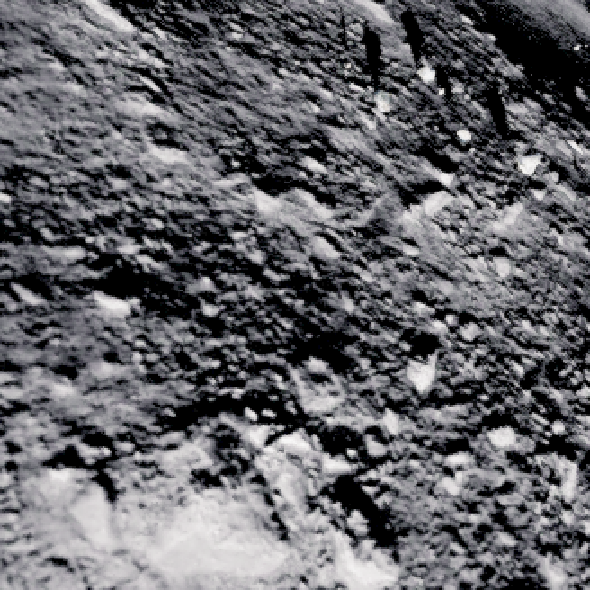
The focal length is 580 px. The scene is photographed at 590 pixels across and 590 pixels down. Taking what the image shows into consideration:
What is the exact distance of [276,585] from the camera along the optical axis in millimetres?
638

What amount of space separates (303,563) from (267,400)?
0.16m

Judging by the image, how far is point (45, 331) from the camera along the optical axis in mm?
621

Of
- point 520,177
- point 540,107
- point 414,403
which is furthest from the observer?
point 540,107

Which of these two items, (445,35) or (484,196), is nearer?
(484,196)

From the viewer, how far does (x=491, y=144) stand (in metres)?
1.22

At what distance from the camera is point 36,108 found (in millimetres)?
705

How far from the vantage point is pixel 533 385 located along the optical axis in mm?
935

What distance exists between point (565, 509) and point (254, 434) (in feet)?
1.59

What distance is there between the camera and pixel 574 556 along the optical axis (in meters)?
0.83

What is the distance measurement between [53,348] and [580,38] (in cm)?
217

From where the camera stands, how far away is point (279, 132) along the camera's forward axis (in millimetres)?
881

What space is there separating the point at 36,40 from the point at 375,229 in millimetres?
543

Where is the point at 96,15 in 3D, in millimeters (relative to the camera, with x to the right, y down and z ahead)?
(-288, -407, 801)

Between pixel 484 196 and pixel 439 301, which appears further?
pixel 484 196

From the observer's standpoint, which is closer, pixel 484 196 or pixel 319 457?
pixel 319 457

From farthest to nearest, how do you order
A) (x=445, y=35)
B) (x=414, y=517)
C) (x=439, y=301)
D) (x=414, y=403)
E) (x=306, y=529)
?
(x=445, y=35)
(x=439, y=301)
(x=414, y=403)
(x=414, y=517)
(x=306, y=529)

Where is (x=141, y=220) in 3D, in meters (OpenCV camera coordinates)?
(-0.18, -0.10, 0.71)

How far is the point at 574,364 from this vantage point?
40.2 inches

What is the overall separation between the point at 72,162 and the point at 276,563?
50cm

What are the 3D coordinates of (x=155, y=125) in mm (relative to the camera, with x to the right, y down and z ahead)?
(-189, -236, 776)

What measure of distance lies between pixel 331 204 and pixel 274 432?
1.14 ft

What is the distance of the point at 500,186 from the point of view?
45.7 inches
